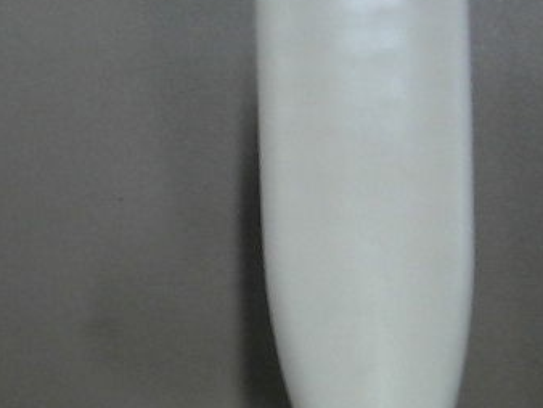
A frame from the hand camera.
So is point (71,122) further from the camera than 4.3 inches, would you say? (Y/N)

Y

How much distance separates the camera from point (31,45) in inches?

10.2 inches

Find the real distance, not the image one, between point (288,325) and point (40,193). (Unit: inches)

5.7 inches

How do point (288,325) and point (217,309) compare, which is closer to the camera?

Point (288,325)

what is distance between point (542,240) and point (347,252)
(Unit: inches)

5.0 inches

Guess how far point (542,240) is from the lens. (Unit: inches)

9.3 inches

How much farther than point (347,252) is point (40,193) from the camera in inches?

4.8 inches

